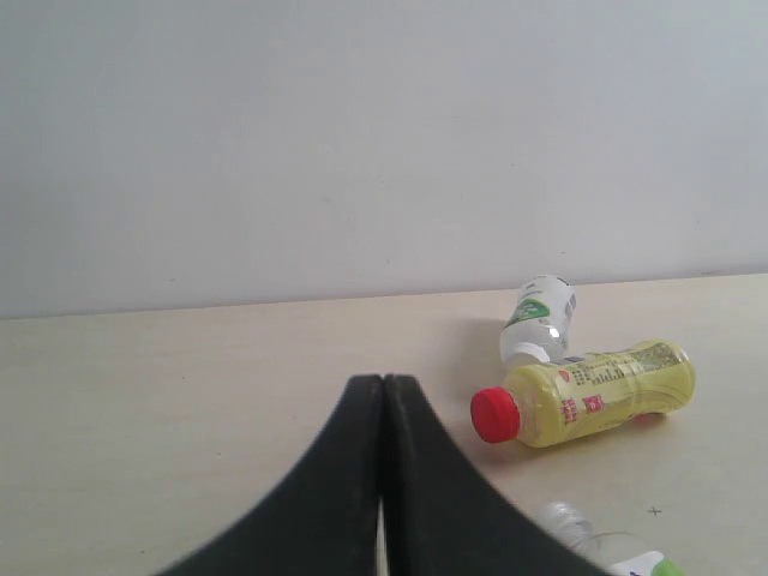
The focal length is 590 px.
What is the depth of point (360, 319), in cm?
67.0
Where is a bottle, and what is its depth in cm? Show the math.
Pixel: (547, 405)
Opposite edges: (575, 358), (590, 432)
Size in the image = √((590 − 575)² + (432 − 358)²) = 76 px
True size ≈ 5.8 cm
Depth = focal length × true size ÷ size in the image = 590 × 5.8 ÷ 76 = 45.0 cm
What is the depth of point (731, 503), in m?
0.428
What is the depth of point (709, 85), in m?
0.757
